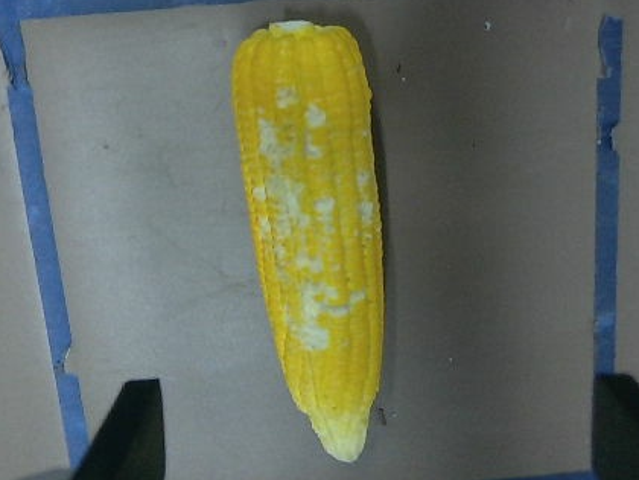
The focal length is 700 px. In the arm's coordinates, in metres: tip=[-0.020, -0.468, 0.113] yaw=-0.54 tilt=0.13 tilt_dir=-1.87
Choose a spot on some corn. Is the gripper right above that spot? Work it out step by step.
Corn: at (306, 232)
Going straight down, the gripper lands at: (344, 243)
Gap right in the picture ≈ -0.013 m
Gap up in the picture ≈ 0.005 m
Picture right, in the arm's axes = (cos(yaw), sin(yaw)) = (cos(-0.54), sin(-0.54)) = (0.858, -0.514)
Picture up, in the arm's axes = (-sin(yaw), cos(yaw)) = (0.514, 0.858)
Move = gap right · picture right + gap up · picture up = -0.013 · (0.858, -0.514) + 0.005 · (0.514, 0.858) = (-0.009, 0.011) m
Goal = tip + move = (-0.020, -0.468) + (-0.009, 0.011) = (-0.029, -0.457) m
Length of the move = √((-0.009)² + 0.011²) = 0.014 m
Lined up (within 0.02 m)? 0.014 < 0.02, so yes
